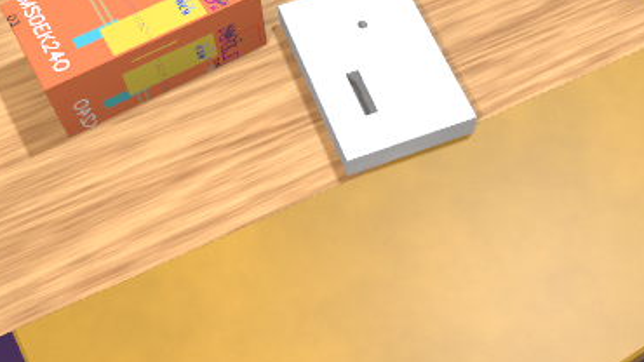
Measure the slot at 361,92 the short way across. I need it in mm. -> ~8 millimetres.
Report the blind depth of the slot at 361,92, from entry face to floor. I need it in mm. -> ~12 millimetres.
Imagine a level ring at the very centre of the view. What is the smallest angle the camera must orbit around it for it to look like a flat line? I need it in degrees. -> ~61 degrees.
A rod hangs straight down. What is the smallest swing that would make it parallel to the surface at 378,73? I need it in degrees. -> ~90 degrees.
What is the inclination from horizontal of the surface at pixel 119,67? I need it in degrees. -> ~89 degrees.
